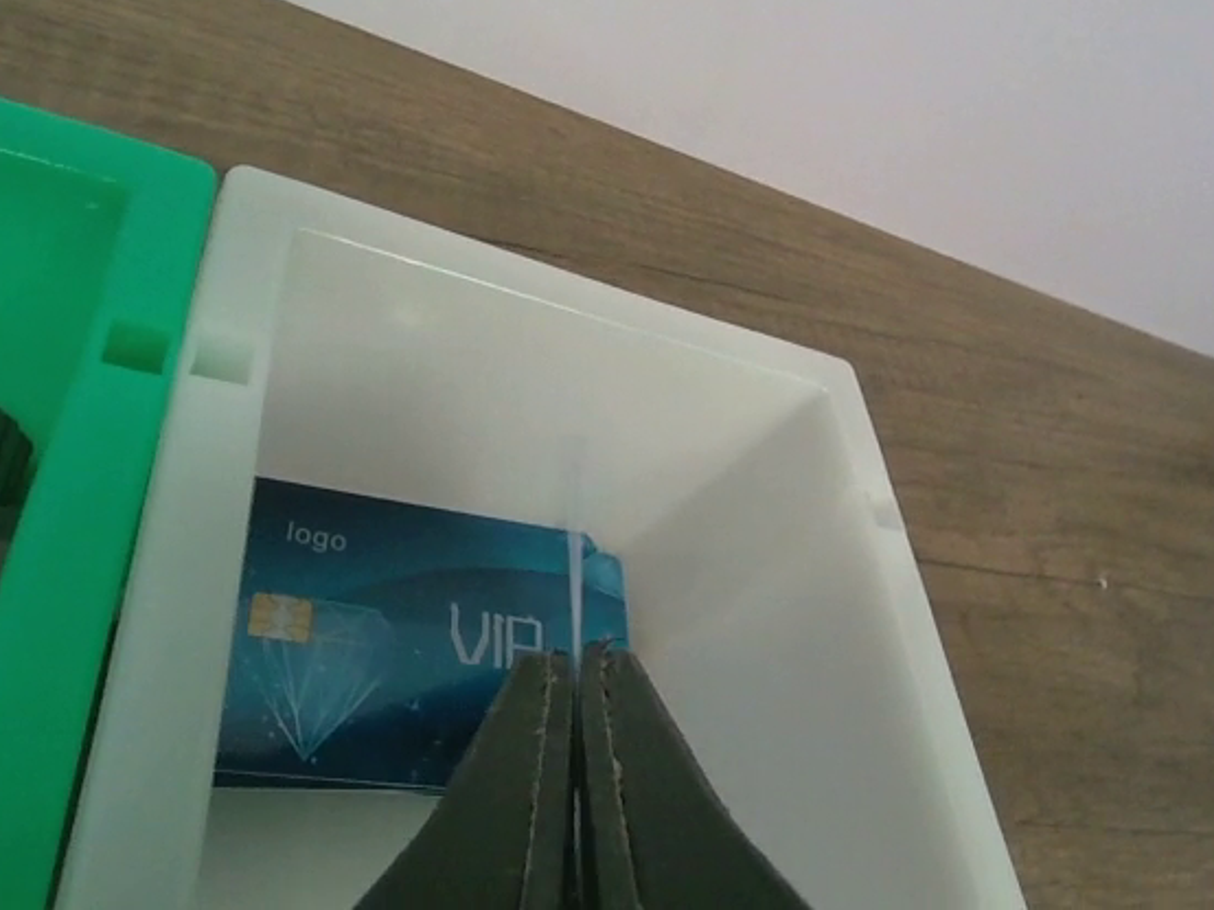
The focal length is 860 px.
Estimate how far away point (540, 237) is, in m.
0.28
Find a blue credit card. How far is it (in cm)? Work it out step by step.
Pixel: (384, 612)
Endpoints: (381, 785), (421, 507)
Size in the image = √((421 - 381)² + (785 - 507)²) = 281 px
Real size ≈ 5.5 cm
Distance from the camera = focal length × real size / size in the image = 860 × 5.5 / 281 = 16.8 cm
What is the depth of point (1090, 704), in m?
0.28
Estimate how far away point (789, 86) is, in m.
0.33
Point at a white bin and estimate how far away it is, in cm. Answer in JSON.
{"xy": [375, 351], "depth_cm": 14.3}
